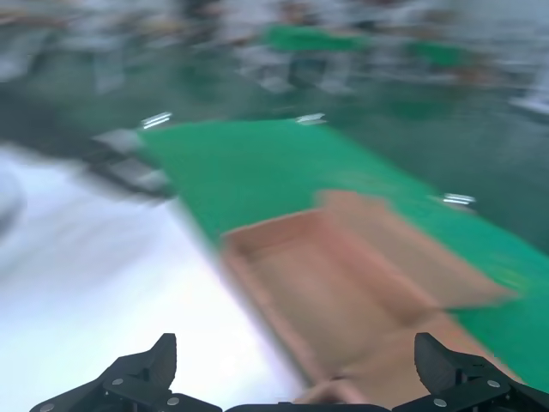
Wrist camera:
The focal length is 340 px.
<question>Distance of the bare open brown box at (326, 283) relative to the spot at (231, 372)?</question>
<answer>0.20 metres.</answer>
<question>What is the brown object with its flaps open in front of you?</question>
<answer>An open cardboard box</answer>
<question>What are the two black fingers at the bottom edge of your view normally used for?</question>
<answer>Gripping and holding objects</answer>
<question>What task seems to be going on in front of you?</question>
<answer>You seem to be moving around an open, empty box, perhaps to pack it or close it.</answer>
